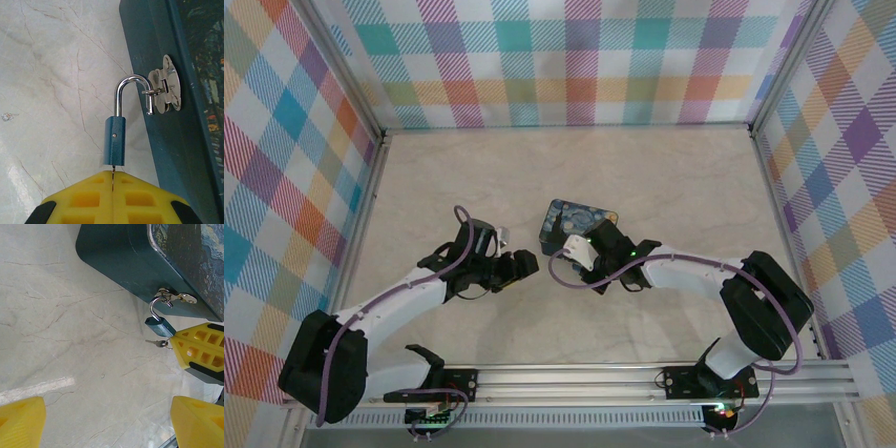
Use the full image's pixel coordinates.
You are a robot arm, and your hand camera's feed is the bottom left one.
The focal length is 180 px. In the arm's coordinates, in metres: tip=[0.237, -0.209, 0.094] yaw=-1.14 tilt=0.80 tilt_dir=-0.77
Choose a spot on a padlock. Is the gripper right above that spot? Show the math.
Padlock: at (158, 325)
Where the gripper would land: (41, 367)
Offset right in the picture ≈ 0.107 m
Offset up in the picture ≈ 0.028 m
Picture right, in the arm's axes = (cos(yaw), sin(yaw)) = (cos(-1.14), sin(-1.14)) = (0.418, -0.909)
Picture up, in the arm's axes = (-sin(yaw), cos(yaw)) = (0.909, 0.418)
Move = offset right × picture right + offset up × picture up = 0.107 × (0.418, -0.909) + 0.028 × (0.909, 0.418) = (0.070, -0.086) m
Goal = tip + move = (0.237, -0.209) + (0.070, -0.086) = (0.307, -0.295) m
Distance to move = √(0.070² + (-0.086)²) = 0.111 m
Lined up (within 0.02 m)? 0.111 ≥ 0.02, so no
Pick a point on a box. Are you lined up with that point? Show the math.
Box: at (146, 261)
Where the gripper would land: (41, 367)
Offset right in the picture ≈ 0.049 m
Offset up in the picture ≈ 0.078 m
Picture right, in the arm's axes = (cos(yaw), sin(yaw)) = (cos(-1.14), sin(-1.14)) = (0.418, -0.909)
Picture up, in the arm's axes = (-sin(yaw), cos(yaw)) = (0.909, 0.418)
Move = offset right × picture right + offset up × picture up = 0.049 × (0.418, -0.909) + 0.078 × (0.909, 0.418) = (0.091, -0.012) m
Goal = tip + move = (0.237, -0.209) + (0.091, -0.012) = (0.328, -0.221) m
Distance to move = √(0.091² + (-0.012)²) = 0.092 m
Lined up (within 0.02 m)? 0.092 ≥ 0.02, so no
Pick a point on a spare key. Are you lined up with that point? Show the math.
Spare key: at (158, 343)
Where the gripper would land: (41, 367)
Offset right in the picture ≈ 0.172 m
Offset up in the picture ≈ -0.007 m (measured in the arm's xy plane; from this camera angle, the point appears above the landing spot)
Picture right, in the arm's axes = (cos(yaw), sin(yaw)) = (cos(-1.14), sin(-1.14)) = (0.418, -0.909)
Picture up, in the arm's axes = (-sin(yaw), cos(yaw)) = (0.909, 0.418)
Move = offset right × picture right + offset up × picture up = 0.172 × (0.418, -0.909) + (-0.007) × (0.909, 0.418) = (0.066, -0.159) m
Goal = tip + move = (0.237, -0.209) + (0.066, -0.159) = (0.303, -0.368) m
Distance to move = √(0.066² + (-0.159)²) = 0.172 m
Lined up (within 0.02 m)? 0.172 ≥ 0.02, so no
